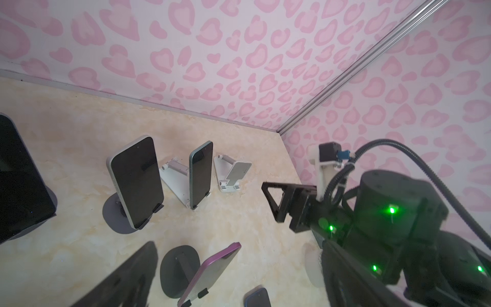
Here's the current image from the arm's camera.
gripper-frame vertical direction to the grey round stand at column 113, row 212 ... down
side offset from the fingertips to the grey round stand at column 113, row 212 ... left 241 mm
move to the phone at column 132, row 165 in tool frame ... left 154 mm; down 37 mm; forward 149 mm
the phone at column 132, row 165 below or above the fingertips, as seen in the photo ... above
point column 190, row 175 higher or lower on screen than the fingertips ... higher
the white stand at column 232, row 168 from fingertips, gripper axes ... left 19 mm; down 158 mm; forward 334 mm
